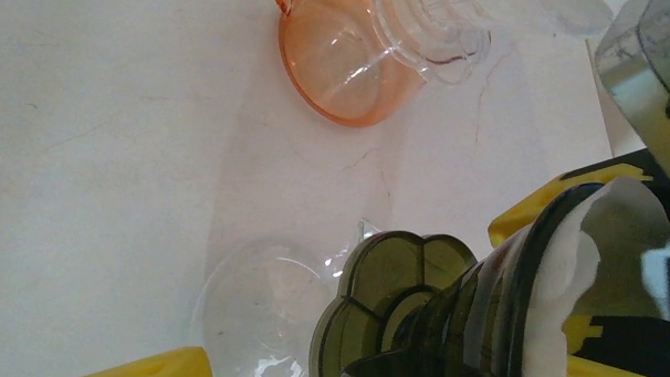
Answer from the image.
Pulling a string tight with the dripper near (x=442, y=318) as the anchor and the orange cup near (x=337, y=64) as the far end, which way does it stretch in the image, left or right? -> left
Placing cropped thumbnails of the dripper near (x=442, y=318) and the coffee filter near (x=577, y=263) side by side in their original left-to-right order, which would be at the right end, the coffee filter near (x=577, y=263) or the dripper near (x=442, y=318)? -> the coffee filter
Suppose you skip the coffee filter near (x=577, y=263) except when it is nearer the camera than the dripper near (x=442, y=318). Do you skip the coffee filter near (x=577, y=263)? -> no
If a depth image from this camera shows near things brighter, would the orange cup near (x=337, y=64) appear brighter than the dripper near (x=442, y=318)? -> no
Which side of the coffee filter near (x=577, y=263) would I tap, left or right as seen in the image, to move it closer to the orange cup near (x=337, y=64)? -> right
